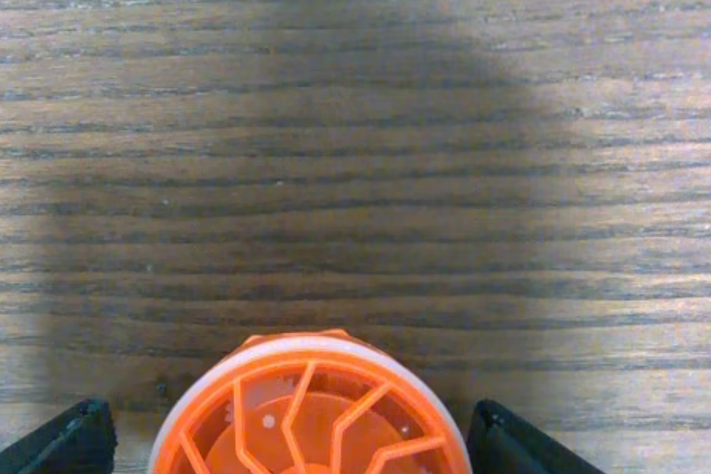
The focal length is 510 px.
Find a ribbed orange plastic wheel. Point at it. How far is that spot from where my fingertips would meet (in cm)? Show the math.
Where the fingertips would meet: at (276, 428), depth ≈ 9.5 cm
Ribbed orange plastic wheel: at (310, 440), depth ≈ 7.6 cm
Forward = object depth − fingertip depth = 7.6 − 9.5 = -1.9 cm
Right of the fingertips ≈ 0.5 cm
Down from the fingertips ≈ -0.5 cm
Distance = √(forward² + right² + down²) = √((-1.9)² + 0.5² + (-0.5)²) = 2.0 cm
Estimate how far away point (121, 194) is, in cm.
10.2
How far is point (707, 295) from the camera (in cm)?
10.1
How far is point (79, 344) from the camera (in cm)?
10.3
